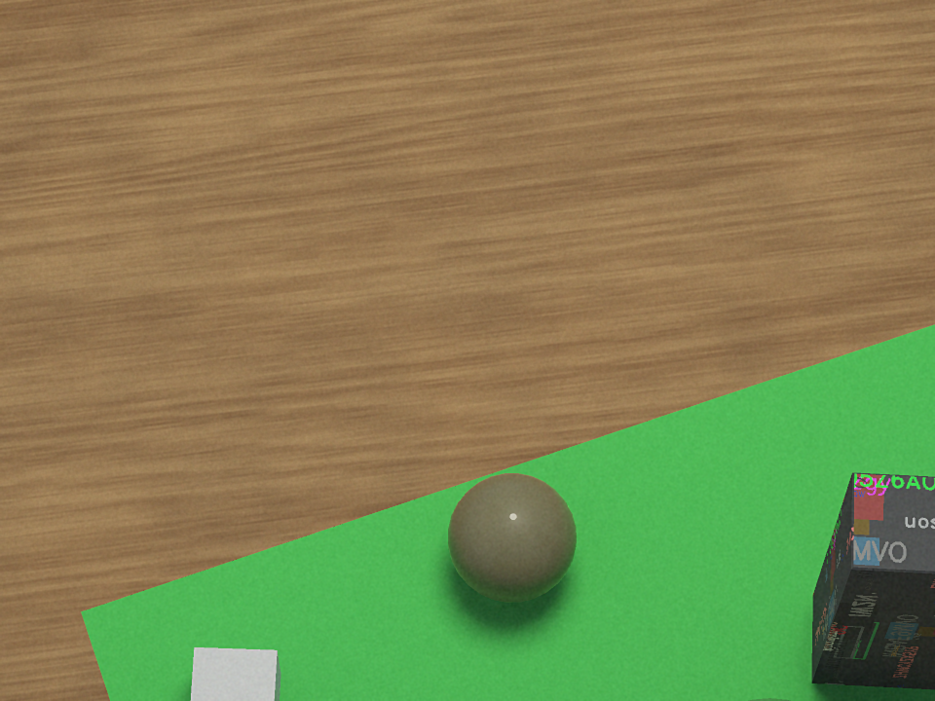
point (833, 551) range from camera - 1.44m
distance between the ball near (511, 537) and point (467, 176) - 0.21m
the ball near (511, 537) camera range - 1.47m
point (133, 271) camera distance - 1.58m
